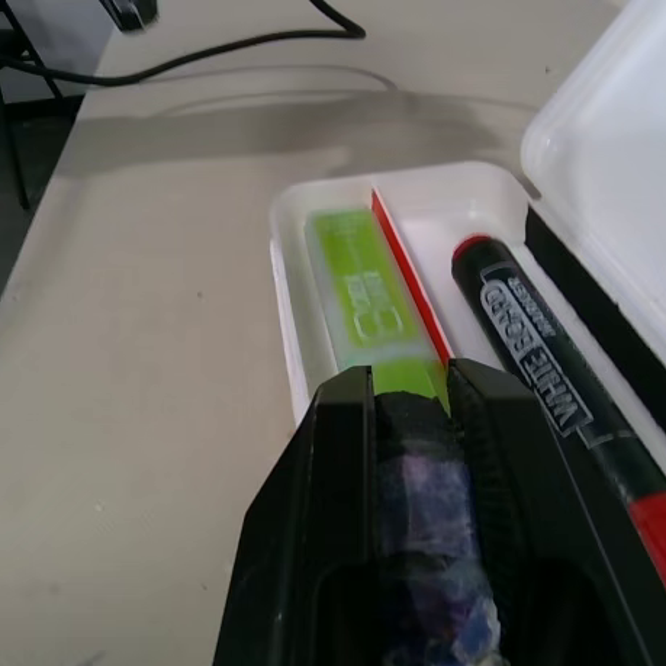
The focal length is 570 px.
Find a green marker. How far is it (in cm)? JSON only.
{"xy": [376, 330], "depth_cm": 15.6}
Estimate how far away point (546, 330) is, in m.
0.15
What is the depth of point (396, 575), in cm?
6.6
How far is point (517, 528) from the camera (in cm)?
6.0
